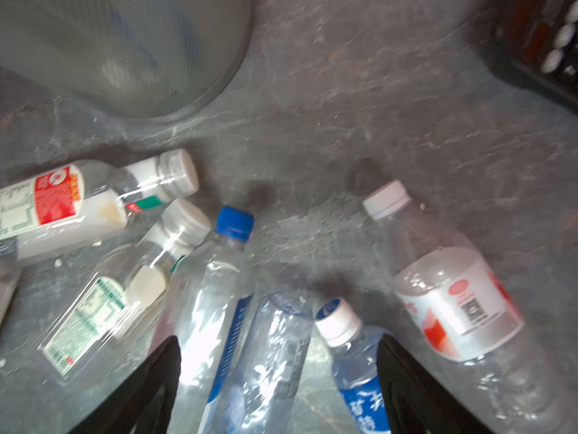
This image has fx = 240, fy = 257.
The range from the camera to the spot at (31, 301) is 24.5 centimeters.
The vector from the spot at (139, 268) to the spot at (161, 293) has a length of 2.7 centimeters.
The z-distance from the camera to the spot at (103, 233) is 21.5 centimeters.
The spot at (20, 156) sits 24.8 centimeters from the camera.
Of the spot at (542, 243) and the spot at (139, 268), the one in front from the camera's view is the spot at (139, 268).
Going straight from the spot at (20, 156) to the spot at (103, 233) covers 14.9 centimeters.
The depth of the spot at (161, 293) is 20.5 centimeters.
